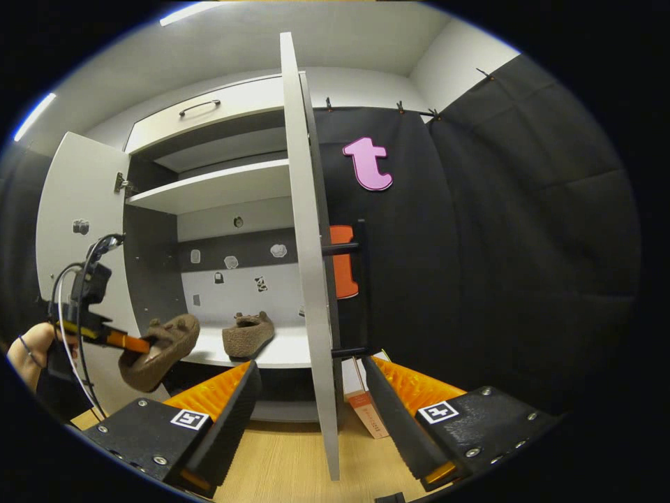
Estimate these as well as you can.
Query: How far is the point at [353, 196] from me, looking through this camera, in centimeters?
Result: Its depth is about 84 cm.
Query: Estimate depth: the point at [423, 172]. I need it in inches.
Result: The depth is 35 in.
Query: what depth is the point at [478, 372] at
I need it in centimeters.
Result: 71 cm.
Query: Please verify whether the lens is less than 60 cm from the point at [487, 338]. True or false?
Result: false
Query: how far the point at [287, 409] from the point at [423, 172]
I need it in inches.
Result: I'd say 44 in.
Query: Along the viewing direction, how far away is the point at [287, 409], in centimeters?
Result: Approximately 46 cm.
